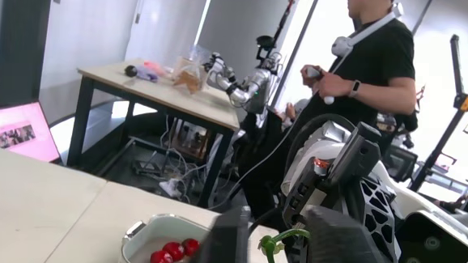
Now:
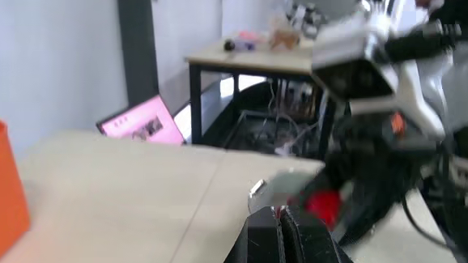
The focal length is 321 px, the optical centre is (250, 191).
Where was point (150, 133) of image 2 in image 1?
[16, 141]
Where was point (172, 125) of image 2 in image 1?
[46, 136]
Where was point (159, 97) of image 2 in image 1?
[37, 103]
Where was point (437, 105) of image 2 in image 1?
hidden
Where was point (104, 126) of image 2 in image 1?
out of view
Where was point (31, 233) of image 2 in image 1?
out of view
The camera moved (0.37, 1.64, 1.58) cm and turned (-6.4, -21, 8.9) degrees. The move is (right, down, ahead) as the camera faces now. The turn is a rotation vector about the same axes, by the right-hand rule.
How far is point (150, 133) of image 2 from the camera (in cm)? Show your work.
Match in image 1: (16, 141)
Lens distortion: small
With the camera's turn undone = (16, 141) rotated by (6.4, 21, -8.9) degrees = (155, 138)
Parallax in x = 155 − 150 = 5 px, too small to triangulate
Depth by eye ≈ 103.8 cm
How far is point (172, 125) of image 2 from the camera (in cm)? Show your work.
Match in image 1: (46, 136)
Lens distortion: small
With the camera's turn undone = (46, 136) rotated by (6.4, 21, -8.9) degrees = (175, 129)
Parallax in y = 129 − 125 = 4 px, too small to triangulate
Depth by eye ≈ 113.4 cm
